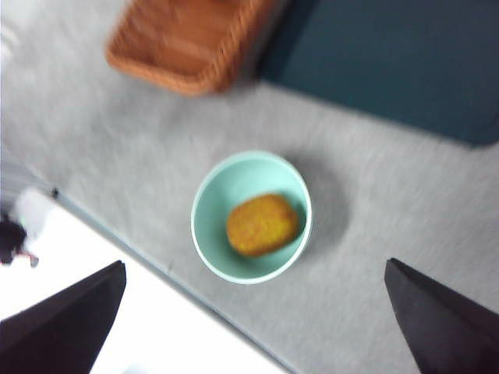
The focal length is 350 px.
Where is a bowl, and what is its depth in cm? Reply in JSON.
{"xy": [234, 183], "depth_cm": 36.1}
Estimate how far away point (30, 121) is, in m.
0.576
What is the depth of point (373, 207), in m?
0.329
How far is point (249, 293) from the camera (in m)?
0.358
